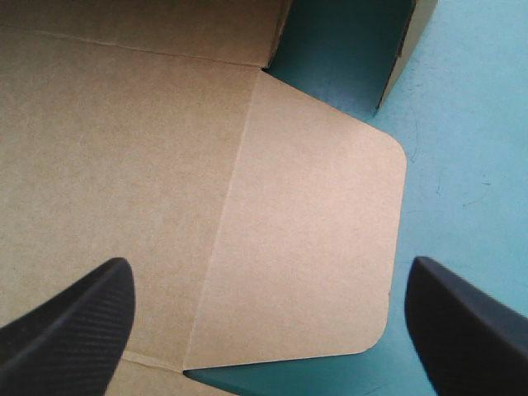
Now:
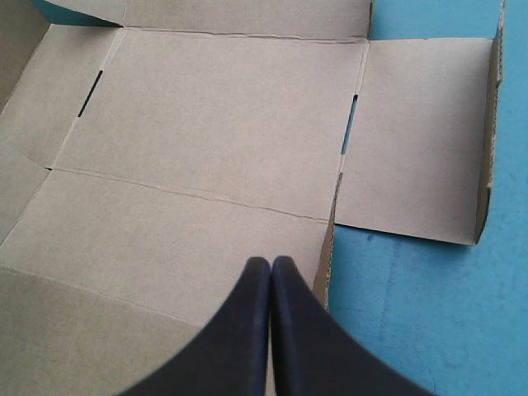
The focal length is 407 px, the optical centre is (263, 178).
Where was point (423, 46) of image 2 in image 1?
out of view
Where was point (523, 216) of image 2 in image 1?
out of view
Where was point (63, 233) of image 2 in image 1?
out of view
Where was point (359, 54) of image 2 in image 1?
out of view
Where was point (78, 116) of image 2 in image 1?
out of view
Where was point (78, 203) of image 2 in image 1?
out of view
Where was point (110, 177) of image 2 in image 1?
out of view
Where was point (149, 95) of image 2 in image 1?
out of view
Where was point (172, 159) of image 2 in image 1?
out of view
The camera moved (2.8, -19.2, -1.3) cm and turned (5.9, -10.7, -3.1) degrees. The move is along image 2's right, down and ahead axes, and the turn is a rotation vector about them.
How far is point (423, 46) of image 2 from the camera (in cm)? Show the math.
In image 1: out of view, so can't triangulate
Depth ≈ 37.5 cm
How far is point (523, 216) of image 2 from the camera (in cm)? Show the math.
In image 1: out of view, so can't triangulate
Depth ≈ 29.8 cm
